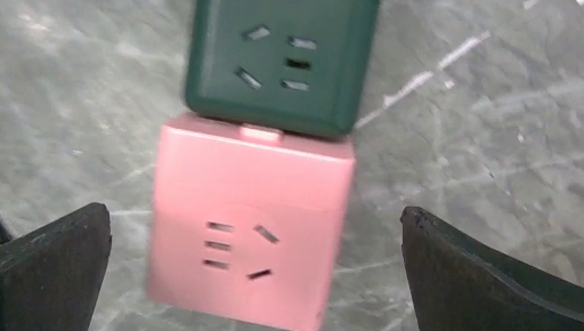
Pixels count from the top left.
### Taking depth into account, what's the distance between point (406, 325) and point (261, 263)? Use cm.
9.6 cm

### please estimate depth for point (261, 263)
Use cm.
15.1 cm

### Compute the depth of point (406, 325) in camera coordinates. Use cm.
21.7 cm

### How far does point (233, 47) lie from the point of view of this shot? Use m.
0.148 m

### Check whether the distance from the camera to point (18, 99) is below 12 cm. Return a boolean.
false

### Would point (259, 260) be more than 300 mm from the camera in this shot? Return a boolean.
false

